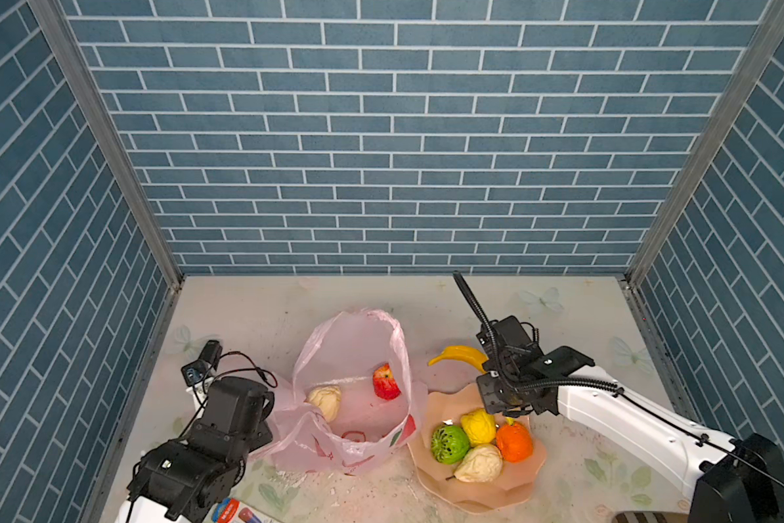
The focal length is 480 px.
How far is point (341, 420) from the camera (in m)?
0.960
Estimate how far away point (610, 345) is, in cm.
110.6
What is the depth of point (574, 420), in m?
0.598
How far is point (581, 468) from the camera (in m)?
0.921
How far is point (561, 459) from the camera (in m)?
0.926
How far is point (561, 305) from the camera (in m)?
1.187
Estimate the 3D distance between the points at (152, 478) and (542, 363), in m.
0.473
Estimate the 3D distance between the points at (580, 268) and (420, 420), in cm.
71.2
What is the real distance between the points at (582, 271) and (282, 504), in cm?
93.7
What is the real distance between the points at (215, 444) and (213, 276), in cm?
81.3
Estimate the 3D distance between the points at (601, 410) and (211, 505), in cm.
44.1
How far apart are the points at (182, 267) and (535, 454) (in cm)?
96.3
